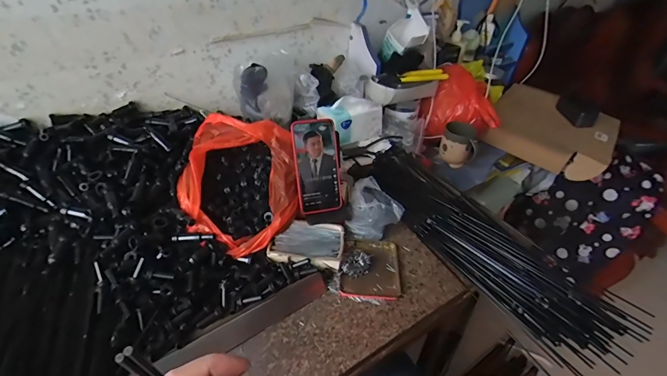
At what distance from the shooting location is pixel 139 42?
69.7 centimetres

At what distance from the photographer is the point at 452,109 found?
940mm

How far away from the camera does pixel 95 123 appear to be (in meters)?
0.693

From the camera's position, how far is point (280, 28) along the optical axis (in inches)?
32.99

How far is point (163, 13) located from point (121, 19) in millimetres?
78

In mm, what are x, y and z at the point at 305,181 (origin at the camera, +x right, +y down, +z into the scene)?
(-50, -11, 613)

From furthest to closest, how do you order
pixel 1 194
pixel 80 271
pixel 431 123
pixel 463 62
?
pixel 463 62 → pixel 431 123 → pixel 1 194 → pixel 80 271

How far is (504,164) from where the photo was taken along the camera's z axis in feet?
3.644

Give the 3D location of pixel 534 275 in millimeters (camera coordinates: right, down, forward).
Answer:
(325, 142, 553)

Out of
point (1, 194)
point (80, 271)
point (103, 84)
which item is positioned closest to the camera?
point (80, 271)

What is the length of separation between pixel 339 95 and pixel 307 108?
110mm

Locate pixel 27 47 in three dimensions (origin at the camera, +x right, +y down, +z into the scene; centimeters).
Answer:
(-53.8, -24.7, 60.3)

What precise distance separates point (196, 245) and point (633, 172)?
136.5 cm

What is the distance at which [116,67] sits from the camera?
0.696 m

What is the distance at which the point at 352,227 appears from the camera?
2.135ft

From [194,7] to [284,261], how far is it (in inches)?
21.89

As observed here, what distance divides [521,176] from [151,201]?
1.202 m

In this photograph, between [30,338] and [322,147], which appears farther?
[322,147]

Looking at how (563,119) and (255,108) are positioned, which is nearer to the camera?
(255,108)

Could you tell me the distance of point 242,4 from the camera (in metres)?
0.761

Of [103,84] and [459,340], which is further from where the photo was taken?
[459,340]

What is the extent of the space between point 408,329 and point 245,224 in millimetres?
318

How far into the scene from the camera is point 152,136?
668 mm
